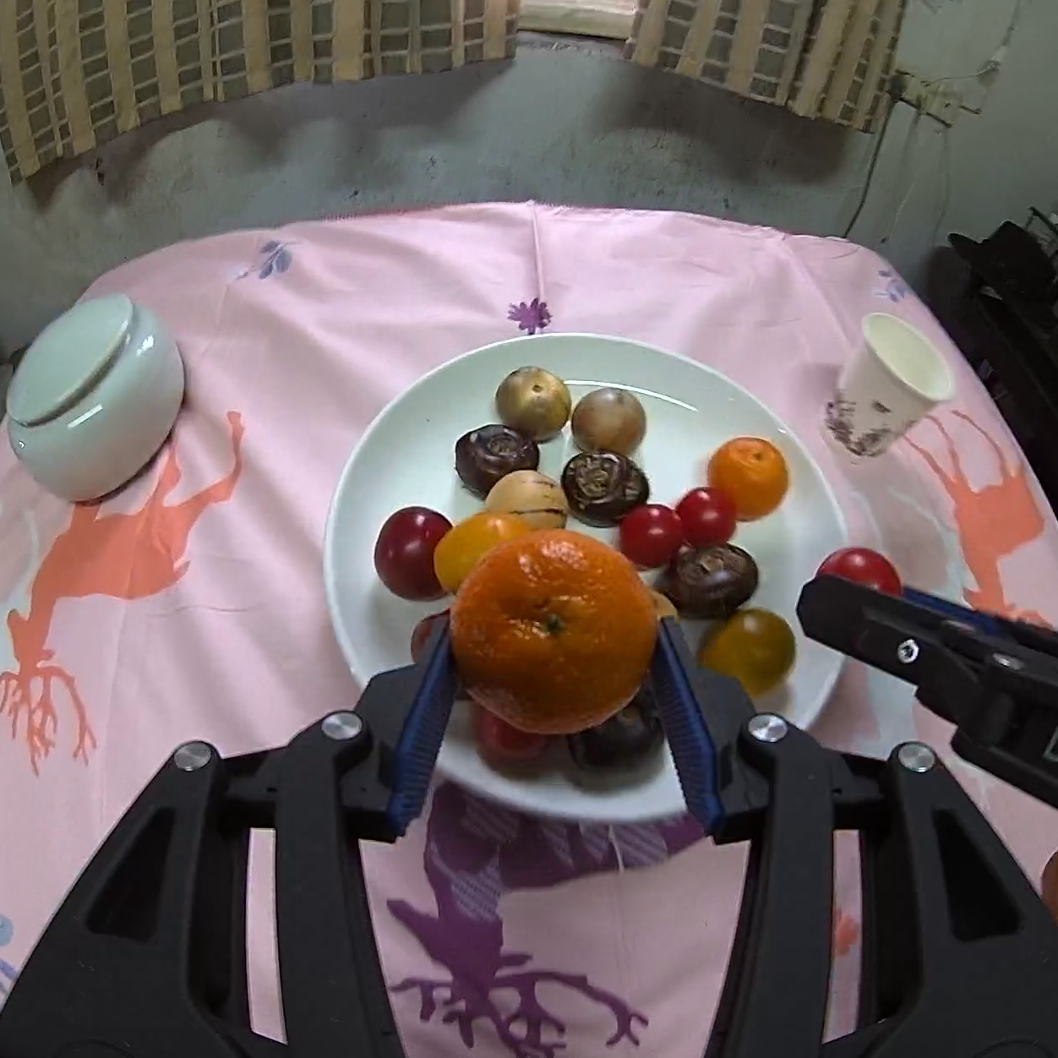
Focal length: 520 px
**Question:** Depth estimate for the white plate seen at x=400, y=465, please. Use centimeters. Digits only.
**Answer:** 25.5

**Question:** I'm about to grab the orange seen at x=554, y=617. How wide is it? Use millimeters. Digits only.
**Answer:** 43

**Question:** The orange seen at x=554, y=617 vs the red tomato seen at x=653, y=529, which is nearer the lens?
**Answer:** orange

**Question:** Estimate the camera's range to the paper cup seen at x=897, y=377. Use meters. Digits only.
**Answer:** 0.240

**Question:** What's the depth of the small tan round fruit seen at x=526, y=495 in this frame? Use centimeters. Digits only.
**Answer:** 22.2

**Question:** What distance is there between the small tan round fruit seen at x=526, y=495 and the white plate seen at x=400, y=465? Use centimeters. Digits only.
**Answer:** 7.5

